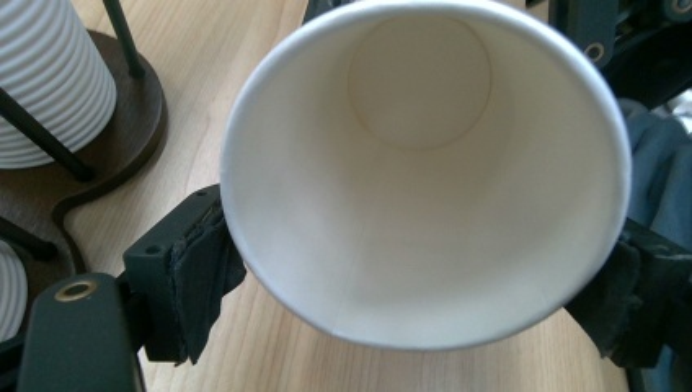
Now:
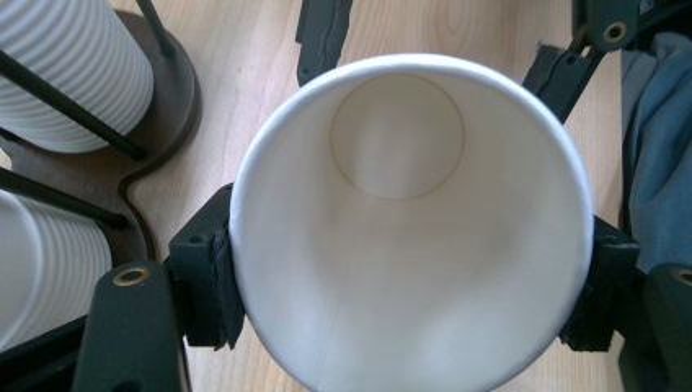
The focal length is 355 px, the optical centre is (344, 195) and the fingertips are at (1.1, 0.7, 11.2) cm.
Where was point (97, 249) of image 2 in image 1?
[9, 282]
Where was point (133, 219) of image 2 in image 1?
[65, 249]
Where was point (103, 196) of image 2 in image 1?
[32, 220]
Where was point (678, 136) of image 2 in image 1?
[649, 188]
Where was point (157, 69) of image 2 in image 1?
[122, 89]
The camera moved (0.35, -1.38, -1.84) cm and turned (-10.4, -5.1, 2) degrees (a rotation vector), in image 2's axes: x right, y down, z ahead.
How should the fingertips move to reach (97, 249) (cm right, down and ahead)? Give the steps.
Match in image 1: (9, 282)
Lens distortion: small
With the camera's turn undone = (9, 282) rotated by (10.4, 5.1, -2) degrees = (74, 222)
Shift in y = 222 - 249 = -27 px
Pixels from centre = 222 - 195 = 27 px
Depth = (focal length × move down - pixels from centre × move ahead) / shift = (355 × (-1.38) - 27 × (-1.84)) / (-27) = (-489.9 - (-49.68)) / (-27) = -440.22 / (-27) = 16.3 cm
Right of the camera ≈ -11.5 cm
Down from the camera ≈ 2.5 cm
Offset = (right, down, depth) - fingertips = (-11.5, 2.5, 16.3) - (1.1, 0.7, 11.2) = (-12.6, 1.8, 5.1) cm
Between the fingers? no
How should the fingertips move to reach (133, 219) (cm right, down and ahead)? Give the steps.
Match in image 1: (65, 249)
Lens distortion: small
With the camera's turn undone = (65, 249) rotated by (10.4, 5.1, -2) degrees = (117, 191)
Shift in y = 191 - 219 = -28 px
Pixels from centre = 191 - 195 = -4 px
Depth = (focal length × move down - pixels from centre × move ahead) / shift = (355 × (-1.38) - (-4) × (-1.84)) / (-28) = (-489.9 - 7.36) / (-28) = -497.26 / (-28) = 17.8 cm
Right of the camera = (x - centre x) × depth / focal length = (133 - 344) × 17.8 / 355 = -10.6 cm
Down from the camera = (y - centre y) × depth / focal length = (219 - 195) × 17.8 / 355 = 1.2 cm
Offset = (right, down, depth) - fingertips = (-10.6, 1.2, 17.8) - (1.1, 0.7, 11.2) = (-11.7, 0.5, 6.6) cm
Between the fingers? no
